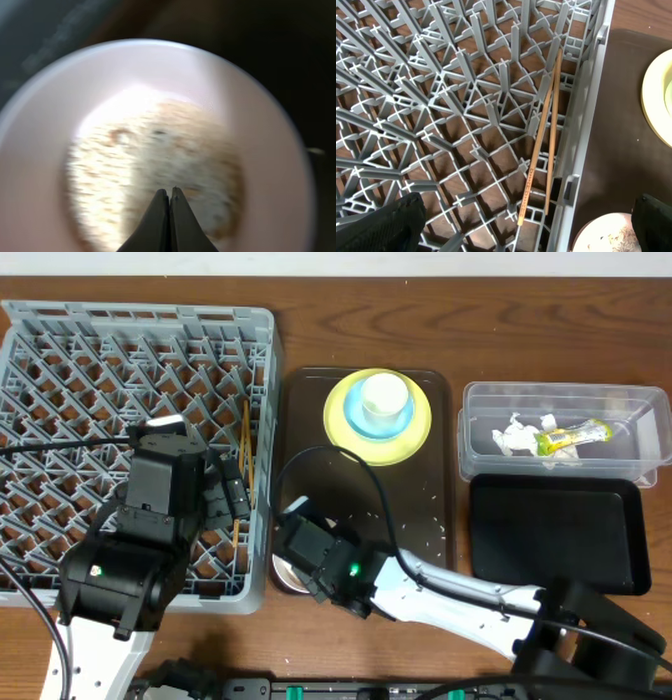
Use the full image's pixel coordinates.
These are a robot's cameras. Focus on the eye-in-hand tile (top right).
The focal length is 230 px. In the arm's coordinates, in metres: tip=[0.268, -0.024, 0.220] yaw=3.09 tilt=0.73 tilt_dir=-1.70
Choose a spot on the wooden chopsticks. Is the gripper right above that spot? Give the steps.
Wooden chopsticks: pixel (539, 140)
Where the gripper would land: (512, 194)
Gap right in the picture ≈ 0.035 m
Gap up in the picture ≈ 0.072 m
Picture right, in the arm's axes = (cos(yaw), sin(yaw)) = (cos(3.09), sin(3.09)) = (-0.999, 0.052)
Picture up, in the arm's axes = (-sin(yaw), cos(yaw)) = (-0.052, -0.999)
Move = gap right × picture right + gap up × picture up = 0.035 × (-0.999, 0.052) + 0.072 × (-0.052, -0.999) = (-0.039, -0.070) m
New position = tip + move = (0.268, -0.024) + (-0.039, -0.070) = (0.229, -0.094) m
Distance to move = √((-0.039)² + (-0.070)²) = 0.080 m
Lined up (within 0.02 m)? 0.080 ≥ 0.02, so no
